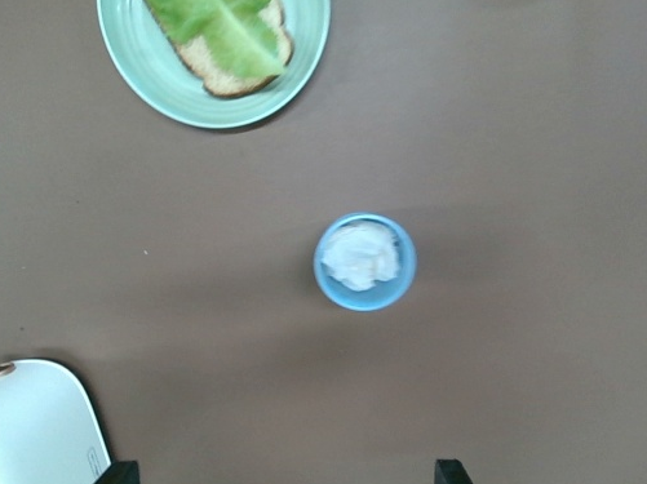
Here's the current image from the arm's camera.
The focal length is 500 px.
Viewed through the wrist-mounted camera, the green plate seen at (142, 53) is displaced vertically from the gripper's boresight by 24 centimeters up.
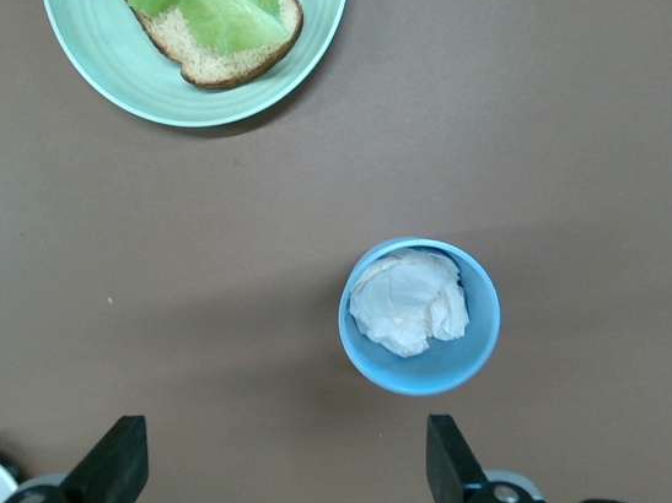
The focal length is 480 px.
Viewed through the wrist-mounted camera, the green plate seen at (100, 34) is displaced vertically from the gripper's boresight by 19 centimeters up.
